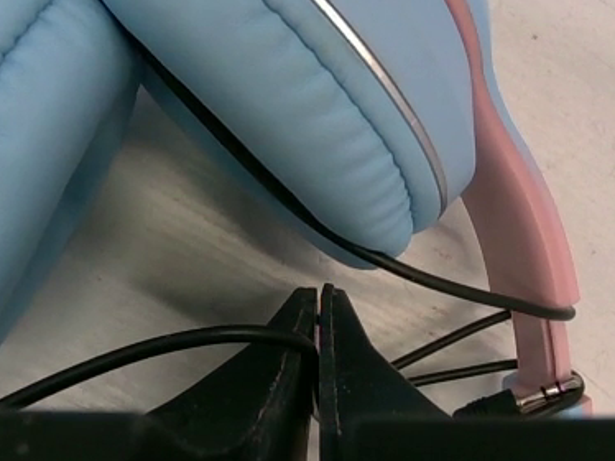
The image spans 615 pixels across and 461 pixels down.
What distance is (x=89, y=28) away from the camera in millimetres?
99

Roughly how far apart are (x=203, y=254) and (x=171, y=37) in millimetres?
75

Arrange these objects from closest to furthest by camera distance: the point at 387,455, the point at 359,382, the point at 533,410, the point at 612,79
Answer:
the point at 387,455, the point at 359,382, the point at 533,410, the point at 612,79

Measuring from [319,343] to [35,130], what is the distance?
5.5 cm

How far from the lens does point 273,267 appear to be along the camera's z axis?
0.165m

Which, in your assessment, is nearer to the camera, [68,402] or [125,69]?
[125,69]

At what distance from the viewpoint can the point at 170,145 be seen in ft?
0.535

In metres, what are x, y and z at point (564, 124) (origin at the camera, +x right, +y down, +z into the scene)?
(0.073, -0.030, 0.179)

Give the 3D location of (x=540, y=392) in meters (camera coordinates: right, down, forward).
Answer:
(0.052, 0.036, 0.140)

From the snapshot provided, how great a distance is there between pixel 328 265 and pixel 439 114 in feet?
0.228

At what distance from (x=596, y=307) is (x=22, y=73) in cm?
15.4

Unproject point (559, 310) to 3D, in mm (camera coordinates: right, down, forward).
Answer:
(55, 17, 137)

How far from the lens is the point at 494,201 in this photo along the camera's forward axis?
0.437ft

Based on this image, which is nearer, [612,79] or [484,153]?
[484,153]

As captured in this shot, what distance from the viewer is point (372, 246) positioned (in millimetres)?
115

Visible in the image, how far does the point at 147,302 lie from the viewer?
0.160 metres

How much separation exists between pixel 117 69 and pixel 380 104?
0.043 m

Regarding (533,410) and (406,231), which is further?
(533,410)

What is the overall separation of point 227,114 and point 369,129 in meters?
0.022

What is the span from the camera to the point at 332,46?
0.311 feet

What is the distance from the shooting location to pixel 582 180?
0.586 ft

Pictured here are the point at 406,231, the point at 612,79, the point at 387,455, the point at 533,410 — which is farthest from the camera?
the point at 612,79

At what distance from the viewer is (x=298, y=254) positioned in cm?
16.6
